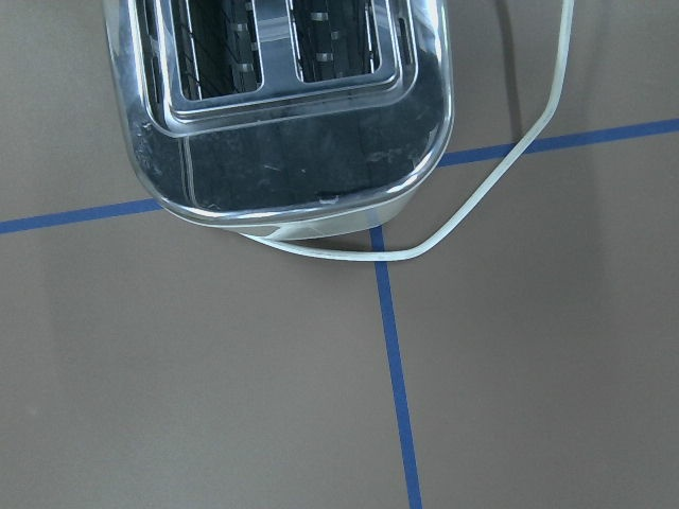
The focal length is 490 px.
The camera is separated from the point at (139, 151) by 9 inches.
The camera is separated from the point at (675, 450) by 15 inches.
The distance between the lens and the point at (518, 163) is 16 inches.
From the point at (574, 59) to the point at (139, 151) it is 14 inches.
